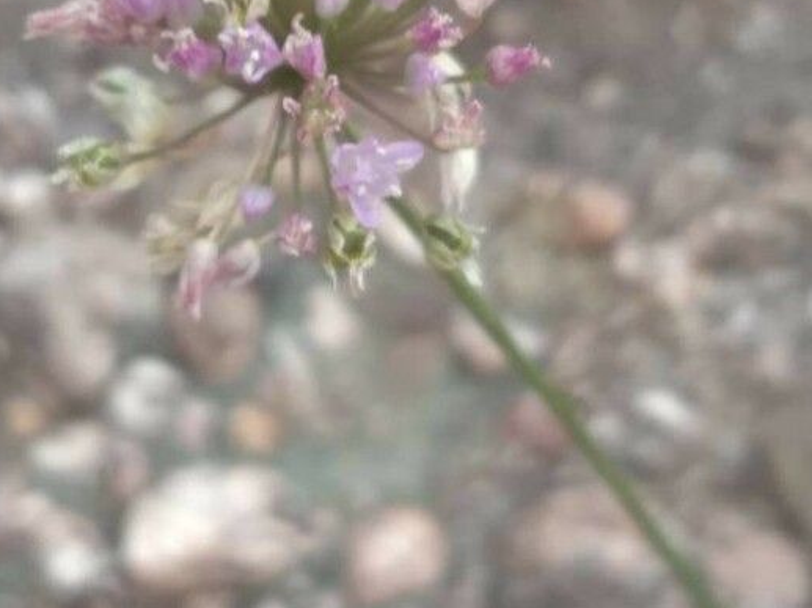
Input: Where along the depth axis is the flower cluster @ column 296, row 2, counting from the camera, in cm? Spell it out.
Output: Twenty-three centimetres.
